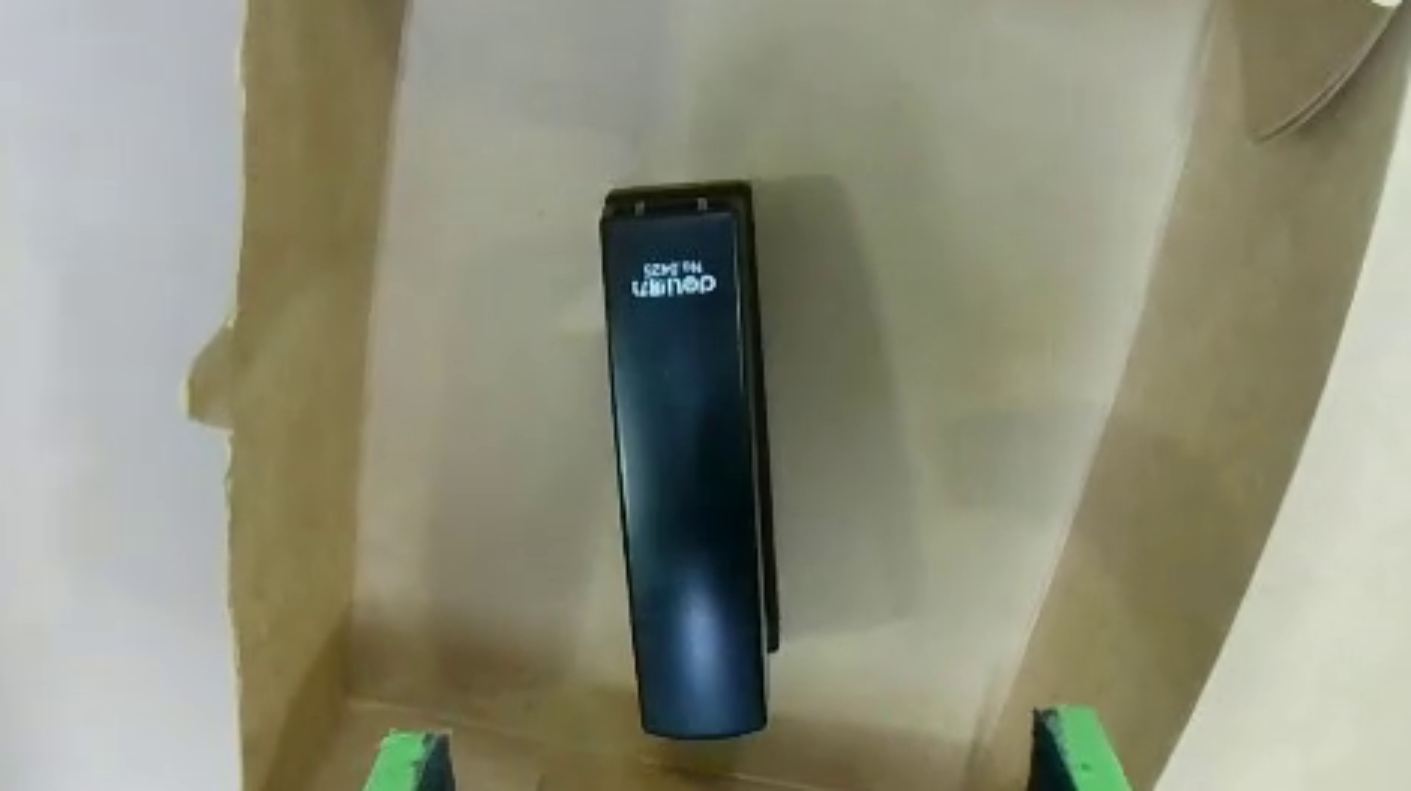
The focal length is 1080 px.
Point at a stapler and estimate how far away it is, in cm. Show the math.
Location: (693, 459)
Edge pixels: (674, 188), (710, 741)
Size in pixels = sqrt((710 - 674)^2 + (741 - 188)^2) = 554 px
True size: about 11.9 cm
Distance = focal length * true size / size in pixels = 1080 * 11.9 / 554 = 23.2 cm
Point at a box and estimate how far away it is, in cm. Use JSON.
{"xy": [334, 298], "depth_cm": 22.3}
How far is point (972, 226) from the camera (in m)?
0.237
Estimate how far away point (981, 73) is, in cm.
22.4
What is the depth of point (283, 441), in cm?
20.8
